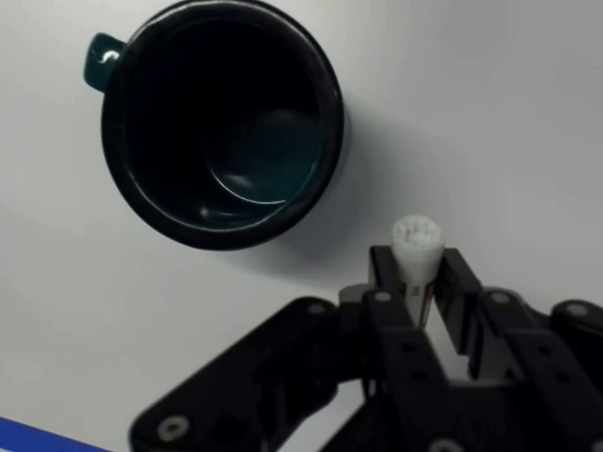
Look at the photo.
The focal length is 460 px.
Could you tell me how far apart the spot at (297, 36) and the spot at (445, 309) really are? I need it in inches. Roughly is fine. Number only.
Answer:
5
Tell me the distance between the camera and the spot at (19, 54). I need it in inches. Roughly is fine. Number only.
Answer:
12
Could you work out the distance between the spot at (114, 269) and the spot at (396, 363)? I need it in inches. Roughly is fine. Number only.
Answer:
10
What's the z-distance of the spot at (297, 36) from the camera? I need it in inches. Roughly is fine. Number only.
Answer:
7
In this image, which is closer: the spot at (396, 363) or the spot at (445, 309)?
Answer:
spot at (396, 363)
